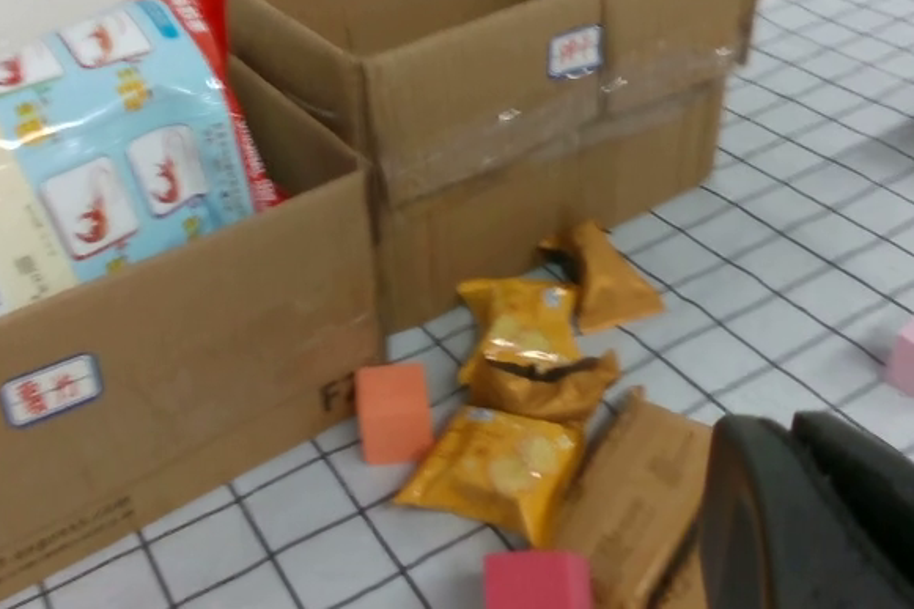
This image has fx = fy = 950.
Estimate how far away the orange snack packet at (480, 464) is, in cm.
47.8
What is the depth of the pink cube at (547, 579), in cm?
40.7
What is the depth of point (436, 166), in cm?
50.8
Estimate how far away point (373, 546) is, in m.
0.460
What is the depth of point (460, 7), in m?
0.672
